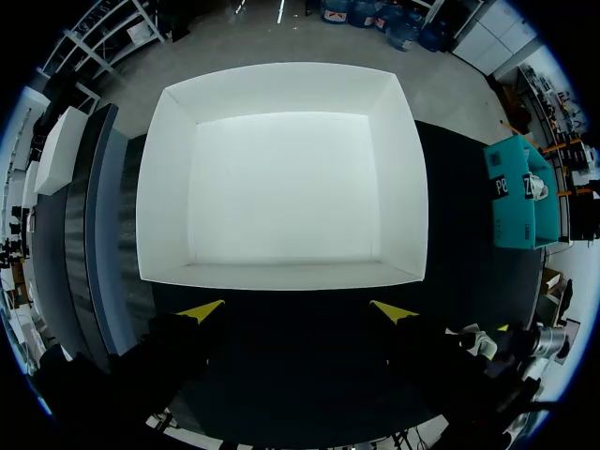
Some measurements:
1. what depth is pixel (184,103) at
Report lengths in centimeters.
26.5 cm
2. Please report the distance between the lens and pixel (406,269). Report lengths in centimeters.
24.9 cm
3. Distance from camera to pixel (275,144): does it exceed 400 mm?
no
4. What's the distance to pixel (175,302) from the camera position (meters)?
0.346 m
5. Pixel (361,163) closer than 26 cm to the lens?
no
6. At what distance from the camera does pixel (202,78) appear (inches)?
8.5 in
